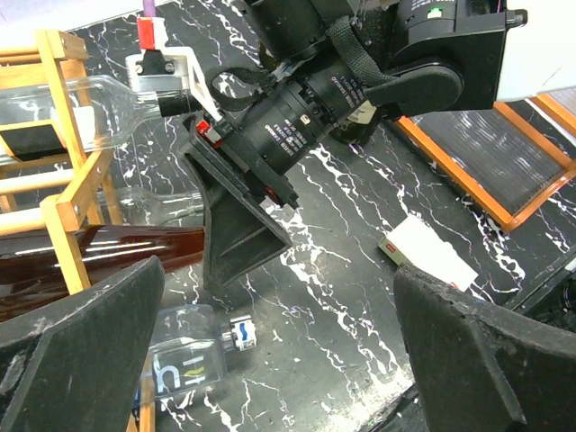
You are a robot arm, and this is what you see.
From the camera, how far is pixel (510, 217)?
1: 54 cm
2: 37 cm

1

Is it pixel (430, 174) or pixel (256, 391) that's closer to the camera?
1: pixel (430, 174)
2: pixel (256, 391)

2

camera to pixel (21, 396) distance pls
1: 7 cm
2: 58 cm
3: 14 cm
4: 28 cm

1

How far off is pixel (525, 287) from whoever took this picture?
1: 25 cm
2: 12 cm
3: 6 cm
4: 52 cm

4

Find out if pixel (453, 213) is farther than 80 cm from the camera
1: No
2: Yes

1

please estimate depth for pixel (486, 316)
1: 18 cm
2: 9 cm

2

